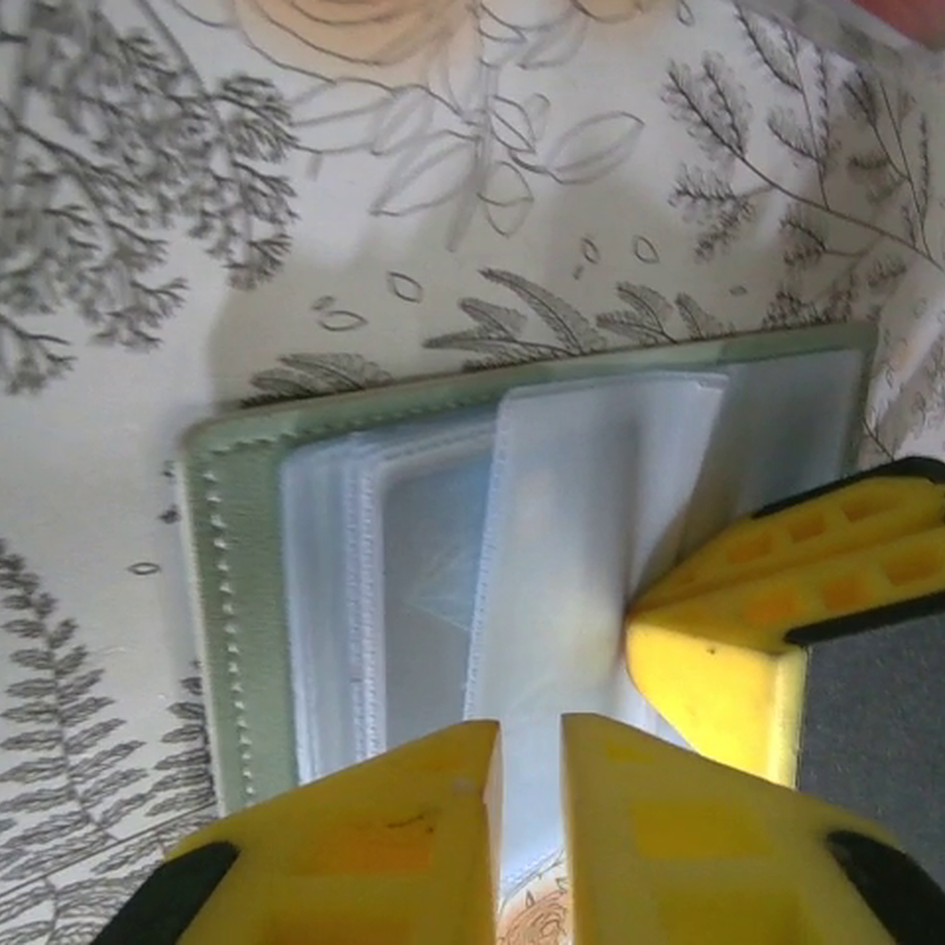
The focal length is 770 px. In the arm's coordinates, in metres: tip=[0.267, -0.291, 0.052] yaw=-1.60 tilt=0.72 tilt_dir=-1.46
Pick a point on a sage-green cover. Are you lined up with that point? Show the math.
Sage-green cover: at (233, 453)
Where the gripper would land if lowered vertically: (392, 644)
Error right in the picture ≈ -0.019 m
Error up in the picture ≈ 0.034 m
Picture right, in the arm's axes = (cos(yaw), sin(yaw)) = (cos(-1.60), sin(-1.60)) = (-0.029, -1.000)
Picture up, in the arm's axes = (-sin(yaw), cos(yaw)) = (1.000, -0.029)
Move = error right * picture right + error up * picture up = -0.019 * (-0.029, -1.000) + 0.034 * (1.000, -0.029) = (0.035, 0.018) m
Goal = tip + move = (0.267, -0.291) + (0.035, 0.018) = (0.302, -0.273) m
Length of the move = sqrt(0.035^2 + 0.018^2) = 0.039 m
Lined up (within 0.02 m)? 0.039 >= 0.02, so no
